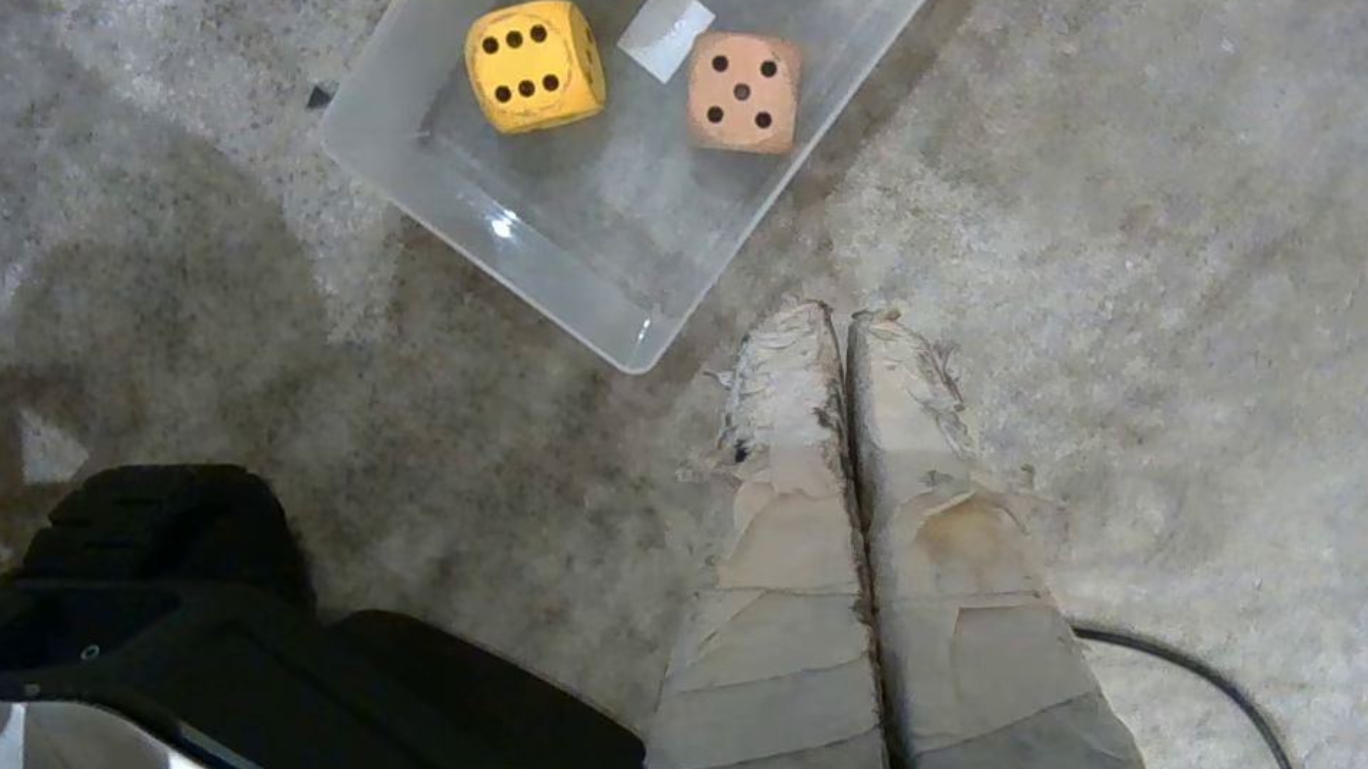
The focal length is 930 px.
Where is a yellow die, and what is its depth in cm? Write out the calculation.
Pixel: (534, 62)
Edge pixels: (518, 6), (551, 127)
Size in pixels = sqrt((551 - 518)^2 + (127 - 6)^2) = 125 px
Physical size ≈ 5.3 cm
Depth = focal length * physical size / size in pixels = 930 * 5.3 / 125 = 39.4 cm
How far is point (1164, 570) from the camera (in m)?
0.506
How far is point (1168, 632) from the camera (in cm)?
51.5
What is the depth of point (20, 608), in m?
0.322
